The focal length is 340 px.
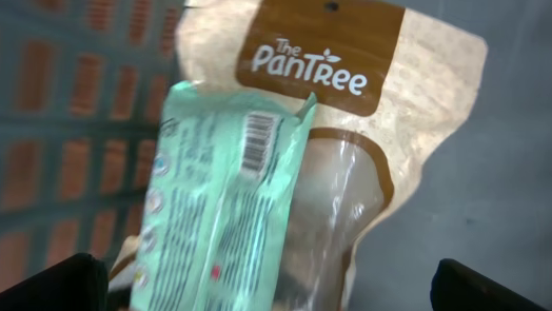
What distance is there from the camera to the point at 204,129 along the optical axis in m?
0.158

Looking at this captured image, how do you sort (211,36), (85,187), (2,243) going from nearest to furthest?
(2,243) < (85,187) < (211,36)

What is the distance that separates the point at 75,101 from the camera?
134mm

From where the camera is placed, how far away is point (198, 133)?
15.9 centimetres

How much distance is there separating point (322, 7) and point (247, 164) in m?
0.087

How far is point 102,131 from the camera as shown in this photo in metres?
0.151

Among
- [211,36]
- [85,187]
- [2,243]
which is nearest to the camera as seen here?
[2,243]

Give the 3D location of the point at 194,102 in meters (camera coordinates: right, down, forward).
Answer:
(-0.040, -0.026, 0.165)

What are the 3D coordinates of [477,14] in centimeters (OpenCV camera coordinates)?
(9.9, -6.9, 16.9)

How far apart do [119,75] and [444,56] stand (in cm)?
15.0

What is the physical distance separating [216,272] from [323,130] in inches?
3.03

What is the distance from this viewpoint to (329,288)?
0.516 feet

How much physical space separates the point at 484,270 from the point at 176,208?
6.14 inches

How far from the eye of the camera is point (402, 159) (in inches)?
6.17

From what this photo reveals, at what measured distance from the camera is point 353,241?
0.167 meters

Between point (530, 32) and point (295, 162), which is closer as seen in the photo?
point (295, 162)

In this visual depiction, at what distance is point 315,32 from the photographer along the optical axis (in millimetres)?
162

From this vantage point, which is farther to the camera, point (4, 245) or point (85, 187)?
point (85, 187)

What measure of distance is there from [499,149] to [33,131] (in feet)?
0.669

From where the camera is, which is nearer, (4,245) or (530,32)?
(4,245)

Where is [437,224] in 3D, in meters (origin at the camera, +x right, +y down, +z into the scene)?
(0.083, 0.035, 0.178)

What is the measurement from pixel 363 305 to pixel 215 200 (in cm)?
10.3

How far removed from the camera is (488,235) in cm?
17.3
